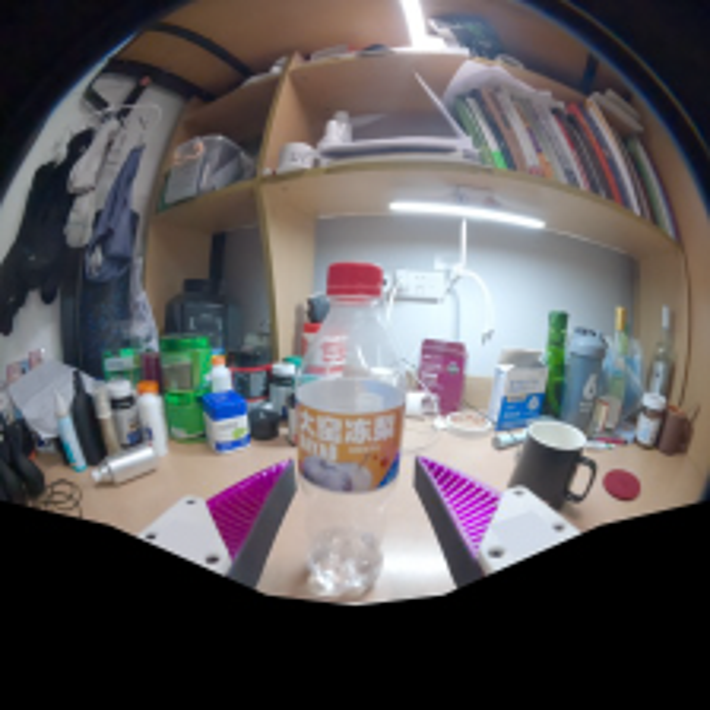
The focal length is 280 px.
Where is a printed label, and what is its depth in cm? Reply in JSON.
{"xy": [337, 451], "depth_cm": 12.5}
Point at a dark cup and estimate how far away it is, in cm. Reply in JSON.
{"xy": [549, 454], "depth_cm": 23.8}
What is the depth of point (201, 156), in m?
0.424
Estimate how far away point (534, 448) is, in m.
0.259
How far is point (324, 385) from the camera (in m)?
0.127
